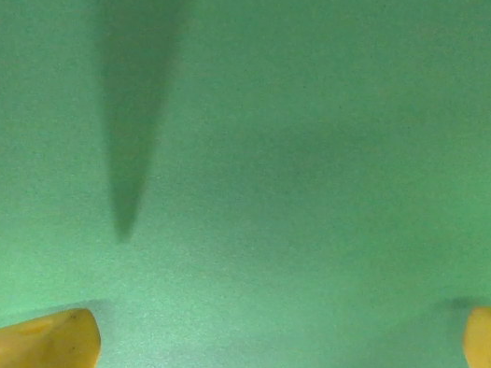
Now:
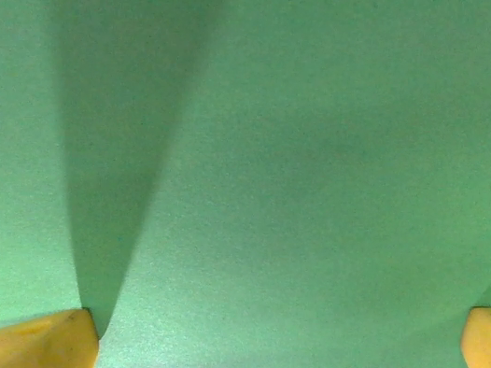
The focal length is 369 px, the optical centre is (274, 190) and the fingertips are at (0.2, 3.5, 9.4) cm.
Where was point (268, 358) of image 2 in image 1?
[270, 343]
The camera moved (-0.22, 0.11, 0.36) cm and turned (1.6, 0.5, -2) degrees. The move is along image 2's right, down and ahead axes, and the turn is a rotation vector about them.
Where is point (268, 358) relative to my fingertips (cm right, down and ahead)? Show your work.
In image 1: (270, 343)
Lens distortion: small
Corrected for the turn = (270, 343) rotated by (-1.6, -0.5, 2) degrees = (261, 355)
Shift in x = 261 - 268 = -7 px, too small to triangulate
Depth ≈ 9.9 cm
Right of the camera = (x - centre x) · depth / focal length = (268 - 274) · 9.9 / 369 = -0.2 cm
Down from the camera = (y - centre y) · depth / focal length = (358 - 190) · 9.9 / 369 = 4.5 cm
From the fingertips = (right, down, depth) - fingertips = (-0.2, 4.5, 9.9) - (0.2, 3.5, 9.4) = (-0.4, 1.0, 0.5) cm
If I closed now, would that point be between the fingertips? maybe
